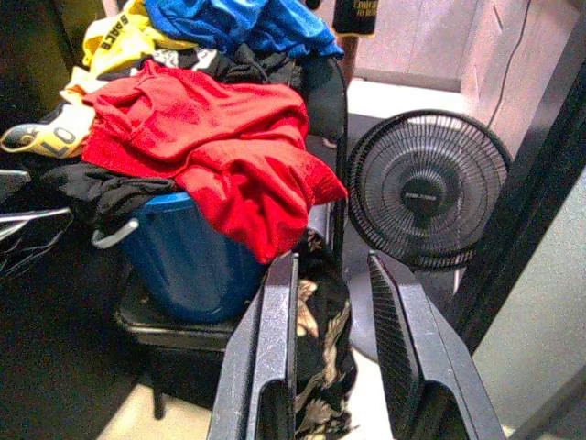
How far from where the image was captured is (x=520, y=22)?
2.682ft

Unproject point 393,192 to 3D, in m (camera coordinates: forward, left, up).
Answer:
(0.777, -0.211, 0.049)

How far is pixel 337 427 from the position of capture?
73.5 centimetres

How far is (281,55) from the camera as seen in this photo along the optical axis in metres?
0.593

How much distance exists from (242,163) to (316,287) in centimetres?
30.8

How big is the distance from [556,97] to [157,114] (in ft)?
1.519

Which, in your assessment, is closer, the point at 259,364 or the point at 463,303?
the point at 259,364

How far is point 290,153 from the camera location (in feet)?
1.482

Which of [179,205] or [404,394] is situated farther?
[179,205]

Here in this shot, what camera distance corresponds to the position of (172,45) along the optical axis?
1.834ft

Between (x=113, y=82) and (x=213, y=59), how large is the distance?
0.502ft

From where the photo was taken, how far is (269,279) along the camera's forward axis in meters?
0.089

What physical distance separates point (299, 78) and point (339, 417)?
643mm

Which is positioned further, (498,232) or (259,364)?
(498,232)

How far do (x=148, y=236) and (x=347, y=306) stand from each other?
40.0 cm

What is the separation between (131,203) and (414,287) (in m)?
0.391

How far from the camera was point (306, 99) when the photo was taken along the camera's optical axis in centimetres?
65.9

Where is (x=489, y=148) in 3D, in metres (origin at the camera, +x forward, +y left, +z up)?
(0.668, -0.357, 0.122)

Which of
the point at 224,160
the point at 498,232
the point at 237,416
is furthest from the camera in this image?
the point at 498,232

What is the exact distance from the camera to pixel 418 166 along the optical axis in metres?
0.739

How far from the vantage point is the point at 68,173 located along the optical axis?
412 millimetres

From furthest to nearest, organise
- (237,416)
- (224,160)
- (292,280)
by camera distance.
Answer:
1. (224,160)
2. (292,280)
3. (237,416)

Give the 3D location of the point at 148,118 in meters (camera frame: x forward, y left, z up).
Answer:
(0.444, 0.173, 0.117)
